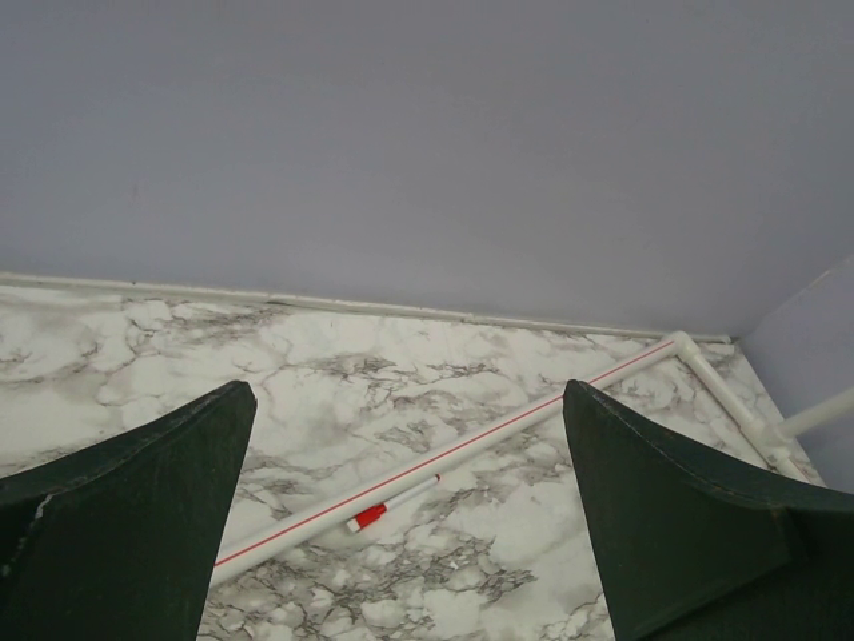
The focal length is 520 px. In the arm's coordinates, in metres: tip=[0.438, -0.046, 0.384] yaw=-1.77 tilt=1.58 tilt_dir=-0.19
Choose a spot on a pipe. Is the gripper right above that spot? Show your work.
Pipe: at (300, 526)
Spot straight below the gripper: (249, 635)
Offset right in the picture ≈ 0.023 m
Offset up in the picture ≈ 0.081 m
Picture right, in the arm's axes = (cos(yaw), sin(yaw)) = (cos(-1.77), sin(-1.77)) = (-0.198, -0.980)
Picture up, in the arm's axes = (-sin(yaw), cos(yaw)) = (0.980, -0.198)
Move = offset right * picture right + offset up * picture up = 0.023 * (-0.198, -0.980) + 0.081 * (0.980, -0.198) = (0.075, -0.039) m
New position = tip + move = (0.438, -0.046) + (0.075, -0.039) = (0.513, -0.085) m
Distance to move = sqrt(0.075^2 + (-0.039)^2) = 0.085 m
Lined up (within 0.02 m)? 0.085 >= 0.02, so no
